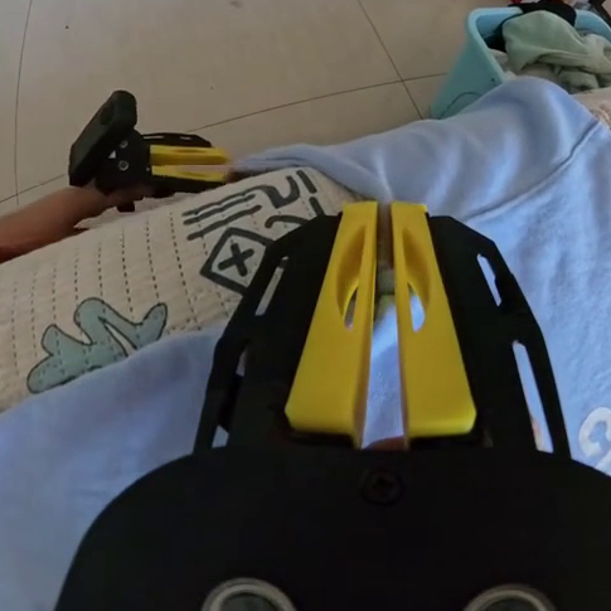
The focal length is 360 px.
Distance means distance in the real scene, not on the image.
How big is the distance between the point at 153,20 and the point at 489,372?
990mm

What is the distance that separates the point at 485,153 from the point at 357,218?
0.460 ft

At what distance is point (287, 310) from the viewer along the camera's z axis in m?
0.09

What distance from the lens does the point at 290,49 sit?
0.68 metres

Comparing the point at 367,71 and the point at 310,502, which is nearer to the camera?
the point at 310,502

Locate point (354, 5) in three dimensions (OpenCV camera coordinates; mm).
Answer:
(93, -762, 697)

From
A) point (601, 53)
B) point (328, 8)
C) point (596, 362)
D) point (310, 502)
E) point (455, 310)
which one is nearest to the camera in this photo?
point (310, 502)

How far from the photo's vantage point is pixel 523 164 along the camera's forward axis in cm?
18.4

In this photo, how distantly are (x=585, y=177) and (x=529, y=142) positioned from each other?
0.05 metres

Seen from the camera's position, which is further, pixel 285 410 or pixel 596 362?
pixel 596 362

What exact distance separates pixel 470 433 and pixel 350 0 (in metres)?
1.03

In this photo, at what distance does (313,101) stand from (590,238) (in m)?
0.67

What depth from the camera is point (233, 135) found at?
2.191 feet

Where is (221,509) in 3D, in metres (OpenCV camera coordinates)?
(-0.014, 0.033, 0.054)

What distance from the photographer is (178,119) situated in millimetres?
658

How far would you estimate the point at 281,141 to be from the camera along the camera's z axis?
67.7 centimetres

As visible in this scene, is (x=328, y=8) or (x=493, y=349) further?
(x=328, y=8)

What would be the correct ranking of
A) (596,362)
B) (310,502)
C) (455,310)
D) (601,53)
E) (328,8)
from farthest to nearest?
1. (328,8)
2. (601,53)
3. (596,362)
4. (455,310)
5. (310,502)

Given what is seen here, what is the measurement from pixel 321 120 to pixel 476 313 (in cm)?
72.1

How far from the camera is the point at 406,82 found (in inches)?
27.71

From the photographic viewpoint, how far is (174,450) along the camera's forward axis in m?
0.14

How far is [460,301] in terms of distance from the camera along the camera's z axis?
0.08 m

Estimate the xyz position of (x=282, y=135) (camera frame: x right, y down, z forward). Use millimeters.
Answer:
(-57, -340, 676)
